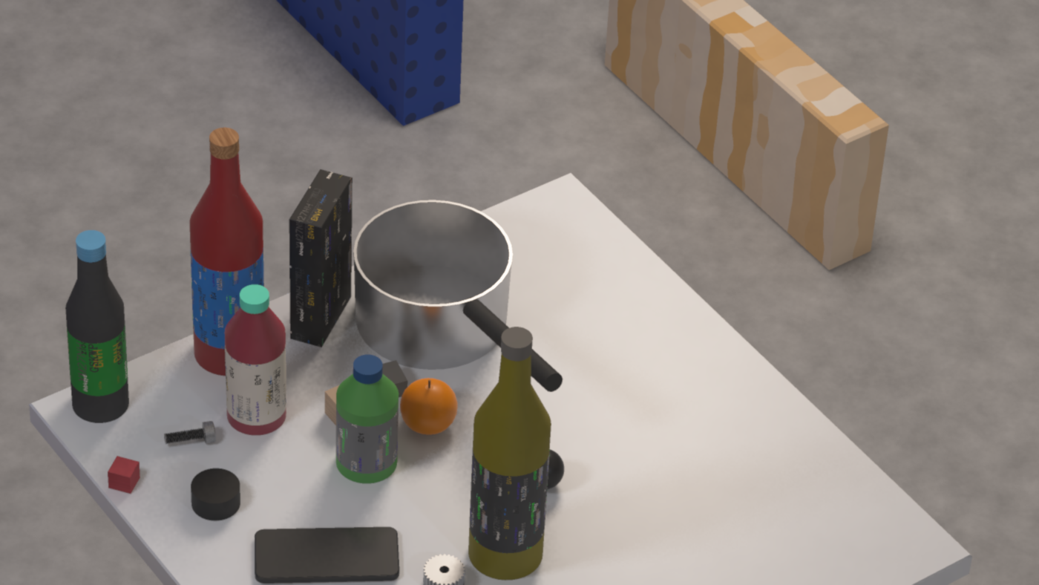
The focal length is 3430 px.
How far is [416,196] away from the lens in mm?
4995

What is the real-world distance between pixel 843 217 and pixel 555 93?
55.8 centimetres

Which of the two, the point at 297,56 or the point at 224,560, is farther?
the point at 297,56

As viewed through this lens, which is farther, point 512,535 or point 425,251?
point 425,251

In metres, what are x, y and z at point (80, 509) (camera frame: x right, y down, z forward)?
(-0.577, 0.285, 4.509)

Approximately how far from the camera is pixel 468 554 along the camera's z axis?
3480 millimetres

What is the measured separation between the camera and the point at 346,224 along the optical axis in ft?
12.031

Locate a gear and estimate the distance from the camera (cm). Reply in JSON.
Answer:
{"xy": [444, 571], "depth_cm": 344.8}

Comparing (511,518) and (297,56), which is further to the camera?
(297,56)

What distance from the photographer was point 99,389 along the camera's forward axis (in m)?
3.566

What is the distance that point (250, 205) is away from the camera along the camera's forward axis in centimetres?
354.0

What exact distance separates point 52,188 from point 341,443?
1561 mm

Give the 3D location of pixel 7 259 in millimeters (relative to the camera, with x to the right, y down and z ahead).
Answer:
(-725, -47, 4861)

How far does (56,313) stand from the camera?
15.690ft

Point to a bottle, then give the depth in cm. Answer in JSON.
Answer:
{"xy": [366, 423], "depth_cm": 349.1}

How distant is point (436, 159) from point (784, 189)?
0.523 metres

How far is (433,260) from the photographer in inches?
149.21

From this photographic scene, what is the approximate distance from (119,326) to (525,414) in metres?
0.471

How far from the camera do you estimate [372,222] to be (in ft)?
12.173
